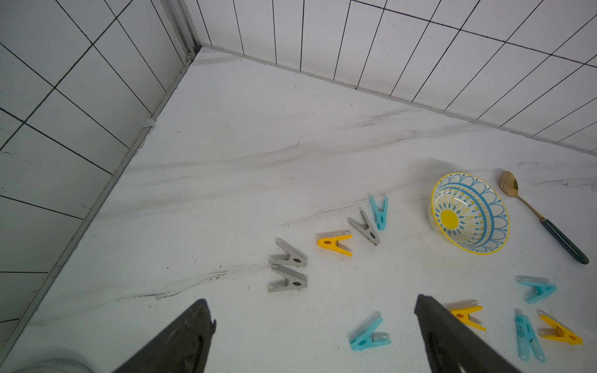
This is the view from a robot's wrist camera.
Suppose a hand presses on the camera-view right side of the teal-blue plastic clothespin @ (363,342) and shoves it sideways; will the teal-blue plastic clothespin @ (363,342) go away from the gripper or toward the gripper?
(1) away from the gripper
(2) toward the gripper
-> 2
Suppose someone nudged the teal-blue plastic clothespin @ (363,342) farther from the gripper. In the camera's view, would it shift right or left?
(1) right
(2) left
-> 1
